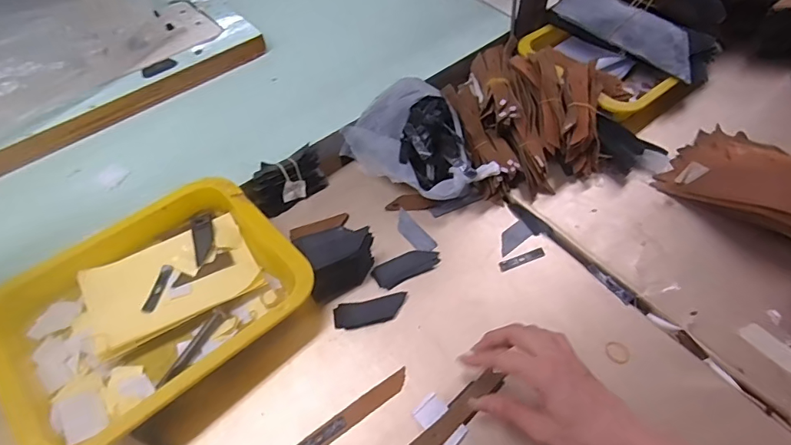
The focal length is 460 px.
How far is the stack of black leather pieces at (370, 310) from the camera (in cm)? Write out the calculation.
Edges: (333, 316), (404, 301)
Physical span ≈ 7.6 cm
Apparent span = √((404 − 333)² + (316 − 301)²) = 73 px
Distance from the camera = focal length × physical span / apparent span = 460 × 7.6 / 73 = 47.9 cm
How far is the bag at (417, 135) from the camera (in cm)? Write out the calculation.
Edges: (379, 94), (461, 196)
Physical span ≈ 15.6 cm
Apparent span = √((461 − 379)² + (196 − 94)²) = 131 px
Distance from the camera = focal length × physical span / apparent span = 460 × 15.6 / 131 = 54.8 cm
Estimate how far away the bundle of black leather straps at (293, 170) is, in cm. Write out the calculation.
Edges: (248, 197), (318, 155)
Physical span ≈ 9.8 cm
Apparent span = √((318 − 248)² + (197 − 155)²) = 82 px
Distance from the camera = focal length × physical span / apparent span = 460 × 9.8 / 82 = 55.0 cm
